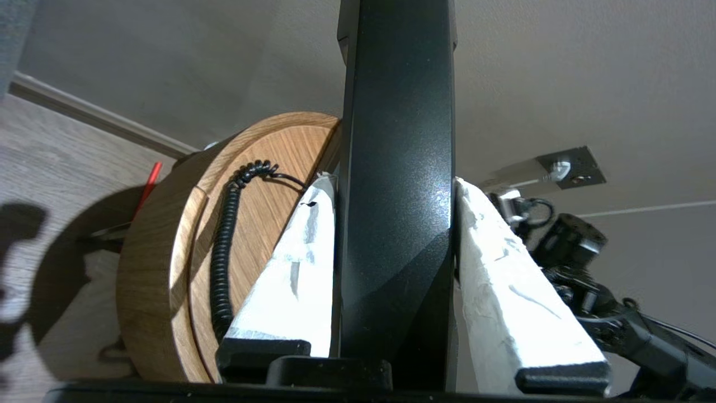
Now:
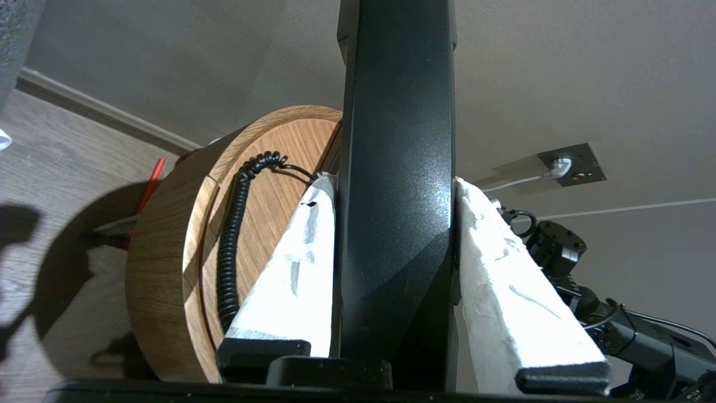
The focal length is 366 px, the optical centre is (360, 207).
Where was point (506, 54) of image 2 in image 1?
[502, 58]
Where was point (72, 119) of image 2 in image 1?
[67, 124]
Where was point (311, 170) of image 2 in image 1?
[303, 178]
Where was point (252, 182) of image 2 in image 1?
[242, 192]
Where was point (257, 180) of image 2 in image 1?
[248, 189]
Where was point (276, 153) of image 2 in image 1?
[267, 162]
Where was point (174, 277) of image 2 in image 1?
[161, 290]
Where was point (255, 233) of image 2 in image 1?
[245, 243]
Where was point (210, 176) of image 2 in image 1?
[198, 187]
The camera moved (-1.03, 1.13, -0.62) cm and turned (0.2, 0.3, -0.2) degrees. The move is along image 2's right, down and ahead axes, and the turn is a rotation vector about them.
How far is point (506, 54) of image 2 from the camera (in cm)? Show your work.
Same point in image 1: (502, 58)
Lens distortion: small
Corrected for the turn = (502, 58) rotated by (-0.2, -0.3, 0.2) degrees = (500, 60)
Disparity in x = 500 - 506 = -6 px, too small to triangulate
Depth by eye ≈ 47.5 cm
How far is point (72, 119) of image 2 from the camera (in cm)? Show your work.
Same point in image 1: (67, 124)
Lens distortion: small
Corrected for the turn = (67, 124) rotated by (-0.2, -0.3, 0.2) degrees = (64, 124)
Disparity in x = 64 - 72 = -8 px, too small to triangulate
Depth by eye ≈ 73.8 cm
